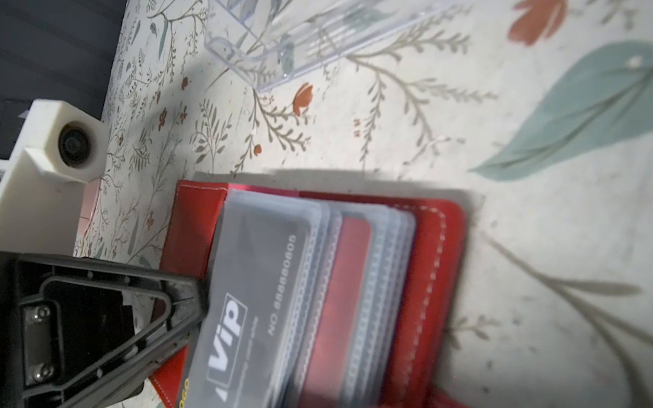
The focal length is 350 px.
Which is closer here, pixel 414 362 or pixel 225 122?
pixel 414 362

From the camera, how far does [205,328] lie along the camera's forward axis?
11.7 cm

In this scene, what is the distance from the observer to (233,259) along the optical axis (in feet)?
0.371

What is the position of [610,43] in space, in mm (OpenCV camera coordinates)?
(53, -28, 79)

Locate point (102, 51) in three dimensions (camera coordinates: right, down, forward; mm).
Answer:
(-354, -223, 524)

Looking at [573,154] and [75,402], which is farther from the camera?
[75,402]

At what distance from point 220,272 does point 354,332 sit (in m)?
0.059

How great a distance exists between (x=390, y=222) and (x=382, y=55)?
0.060 m

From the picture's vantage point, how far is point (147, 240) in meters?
0.236

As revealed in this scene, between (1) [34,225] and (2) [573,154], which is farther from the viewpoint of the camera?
(1) [34,225]

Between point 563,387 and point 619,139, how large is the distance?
43mm

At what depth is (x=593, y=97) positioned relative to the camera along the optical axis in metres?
0.079

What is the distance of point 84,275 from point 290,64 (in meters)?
0.117

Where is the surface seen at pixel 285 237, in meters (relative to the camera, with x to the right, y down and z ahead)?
(-0.012, 0.009, 0.095)

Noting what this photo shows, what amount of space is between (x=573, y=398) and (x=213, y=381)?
0.091 m

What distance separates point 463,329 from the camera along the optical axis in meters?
0.082

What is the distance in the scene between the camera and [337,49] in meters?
0.135

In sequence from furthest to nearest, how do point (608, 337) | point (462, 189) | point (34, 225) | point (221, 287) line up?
1. point (34, 225)
2. point (221, 287)
3. point (462, 189)
4. point (608, 337)

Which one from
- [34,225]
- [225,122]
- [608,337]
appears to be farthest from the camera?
[225,122]

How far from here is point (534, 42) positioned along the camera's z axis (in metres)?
0.089

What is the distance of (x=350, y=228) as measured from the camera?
0.282 feet

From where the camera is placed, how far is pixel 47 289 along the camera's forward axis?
11.4 centimetres
